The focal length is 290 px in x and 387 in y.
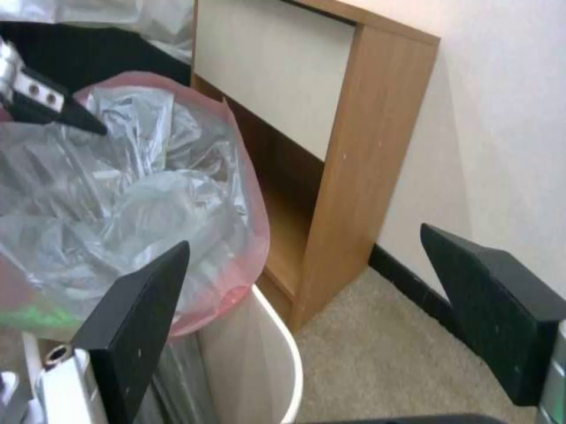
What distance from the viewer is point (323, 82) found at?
41.0 cm

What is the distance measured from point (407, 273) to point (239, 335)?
587 mm

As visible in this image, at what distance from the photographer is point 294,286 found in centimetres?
57.1

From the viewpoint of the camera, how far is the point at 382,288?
2.426 feet

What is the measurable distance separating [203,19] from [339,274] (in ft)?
1.607

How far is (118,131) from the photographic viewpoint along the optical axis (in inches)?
10.53

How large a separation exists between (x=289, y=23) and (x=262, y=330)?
1.136 ft

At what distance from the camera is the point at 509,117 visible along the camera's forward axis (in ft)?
1.738

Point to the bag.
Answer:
[148,194]

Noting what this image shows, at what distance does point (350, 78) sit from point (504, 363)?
0.350 meters

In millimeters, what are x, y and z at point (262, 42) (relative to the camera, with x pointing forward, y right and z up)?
(473, -35, 212)

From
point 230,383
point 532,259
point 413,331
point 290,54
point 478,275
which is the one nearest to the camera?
point 478,275

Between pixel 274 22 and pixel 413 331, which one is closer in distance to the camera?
pixel 274 22

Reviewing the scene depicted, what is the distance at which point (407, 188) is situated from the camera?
2.246 ft

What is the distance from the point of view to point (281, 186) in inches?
32.85

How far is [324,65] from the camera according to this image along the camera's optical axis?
404 mm

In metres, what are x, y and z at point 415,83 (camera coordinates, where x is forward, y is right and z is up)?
(0.560, 0.262, 0.191)

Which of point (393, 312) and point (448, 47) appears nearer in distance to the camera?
point (448, 47)

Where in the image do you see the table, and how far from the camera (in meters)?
(353, 147), 0.460 meters
